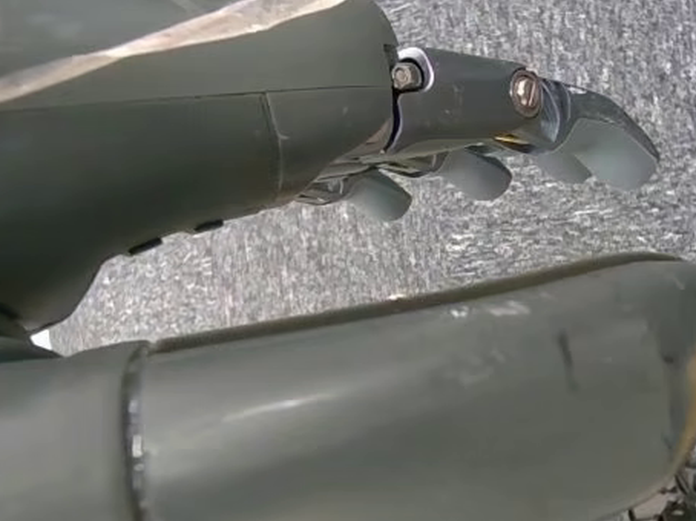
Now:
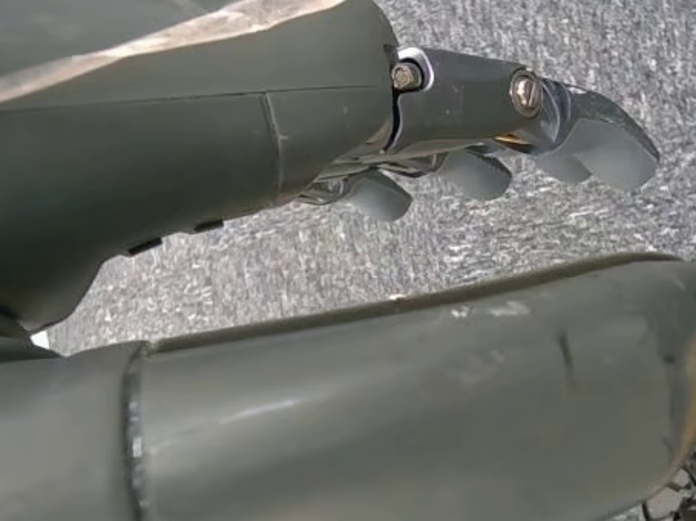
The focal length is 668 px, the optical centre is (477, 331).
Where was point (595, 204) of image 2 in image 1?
[600, 204]
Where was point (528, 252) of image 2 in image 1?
[530, 246]
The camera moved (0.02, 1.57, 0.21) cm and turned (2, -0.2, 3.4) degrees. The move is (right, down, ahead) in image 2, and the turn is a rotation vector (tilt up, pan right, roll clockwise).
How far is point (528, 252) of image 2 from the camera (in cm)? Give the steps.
Match in image 1: (530, 246)
Lens distortion: small
Corrected for the turn = (530, 246) rotated by (-2, 0.2, -3.4) degrees = (528, 267)
Parallax in y = 267 - 252 = 15 px
Pixels from centre = 267 - 331 = -64 px
Depth = (focal length · move down - pixels from centre · move ahead) / parallax = (668 · 1.57 - (-64) · 0.21) / 15 = (1048.76 - (-13.44)) / 15 = 1062.2 / 15 = 70.8 cm
